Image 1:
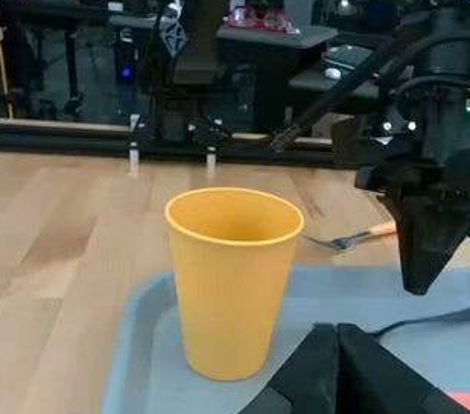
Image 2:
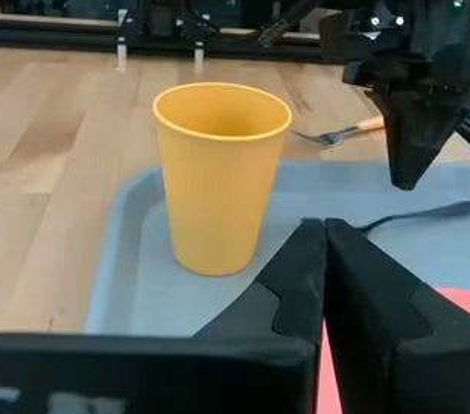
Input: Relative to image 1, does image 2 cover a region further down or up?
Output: down
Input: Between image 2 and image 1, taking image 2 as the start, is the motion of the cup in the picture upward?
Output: no
